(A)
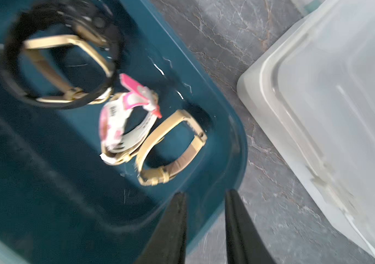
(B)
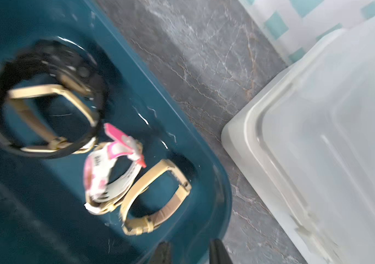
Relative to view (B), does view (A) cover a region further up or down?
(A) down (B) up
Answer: A
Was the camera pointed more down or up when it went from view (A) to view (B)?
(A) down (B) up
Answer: B
